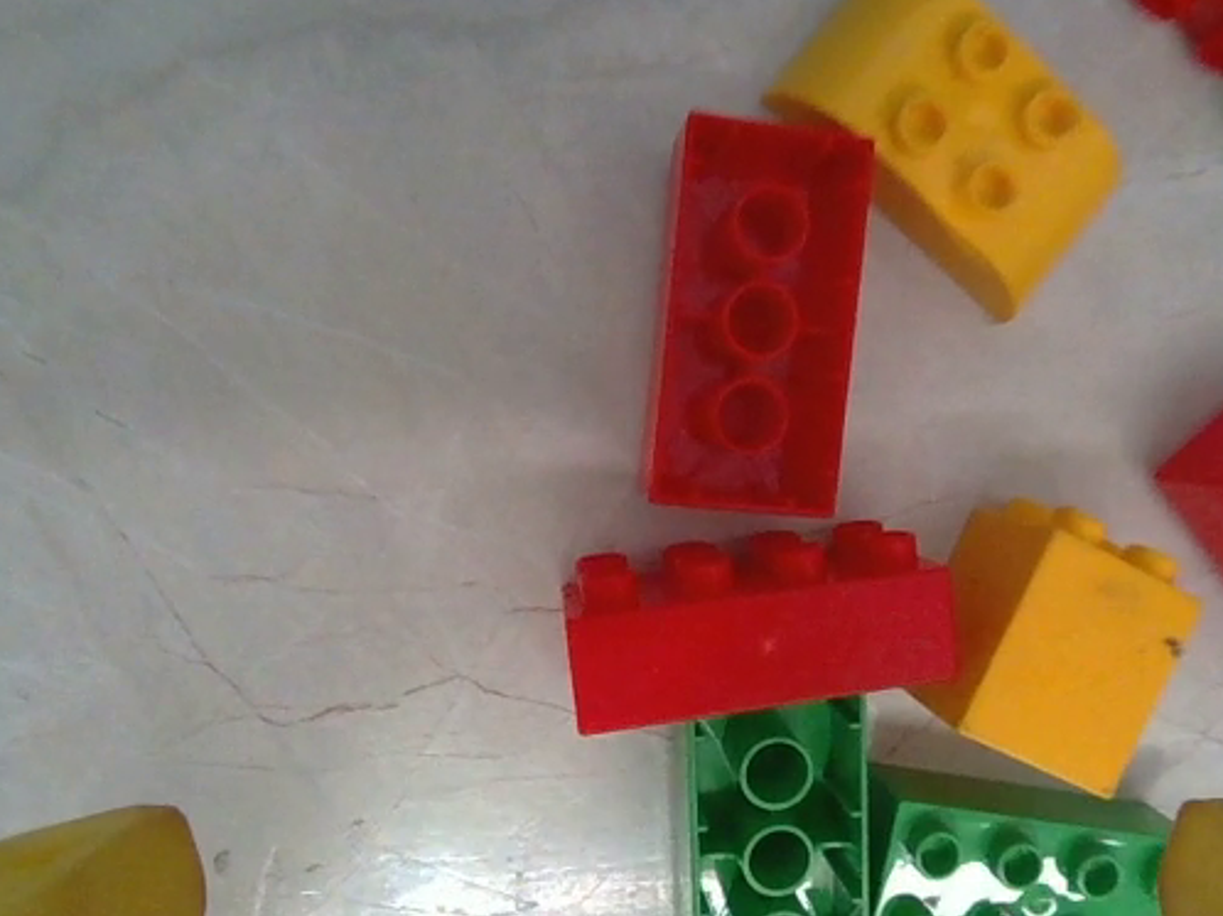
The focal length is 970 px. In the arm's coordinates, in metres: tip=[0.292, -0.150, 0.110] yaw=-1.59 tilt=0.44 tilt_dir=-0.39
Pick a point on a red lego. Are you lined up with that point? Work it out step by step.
Red lego: pixel (760, 629)
Going straight down, the gripper lands at: (612, 699)
Gap right in the image ~ 0.024 m
Gap up in the image ~ 0.010 m
Image right, in the arm's axes = (cos(yaw), sin(yaw)) = (cos(-1.59), sin(-1.59)) = (-0.019, -1.000)
Image up, in the arm's axes = (-sin(yaw), cos(yaw)) = (1.000, -0.019)
Move = gap right * image right + gap up * image up = 0.024 * (-0.019, -1.000) + 0.010 * (1.000, -0.019) = (0.010, -0.024) m
Goal = tip + move = (0.292, -0.150) + (0.010, -0.024) = (0.302, -0.174) m
Length of the move = sqrt(0.010**2 + (-0.024)**2) = 0.026 m
Lined up (within 0.02 m)? 0.026 >= 0.02, so no
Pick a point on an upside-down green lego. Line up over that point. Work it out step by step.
Upside-down green lego: pixel (779, 870)
Going straight down, the gripper lands at: (612, 699)
Gap right in the image ~ 0.031 m
Gap up in the image ~ -0.036 m
Image right, in the arm's axes = (cos(yaw), sin(yaw)) = (cos(-1.59), sin(-1.59)) = (-0.019, -1.000)
Image up, in the arm's axes = (-sin(yaw), cos(yaw)) = (1.000, -0.019)
Move = gap right * image right + gap up * image up = 0.031 * (-0.019, -1.000) + (-0.036) * (1.000, -0.019) = (-0.037, -0.030) m
Goal = tip + move = (0.292, -0.150) + (-0.037, -0.030) = (0.255, -0.180) m
Length of the move = sqrt((-0.037)**2 + (-0.030)**2) = 0.048 m
Lined up before the move (within 0.02 m)? 0.048 >= 0.02, so no
